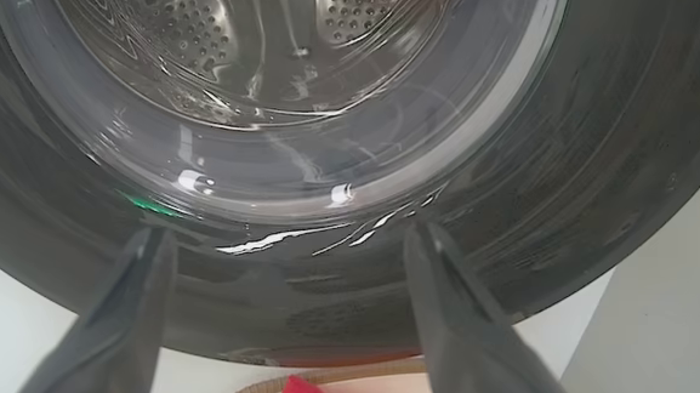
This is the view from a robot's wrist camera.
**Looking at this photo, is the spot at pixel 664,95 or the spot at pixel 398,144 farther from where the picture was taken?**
the spot at pixel 398,144

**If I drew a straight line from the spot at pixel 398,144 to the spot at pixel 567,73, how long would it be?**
114mm

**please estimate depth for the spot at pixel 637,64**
327mm

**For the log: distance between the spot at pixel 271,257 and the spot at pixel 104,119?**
141mm

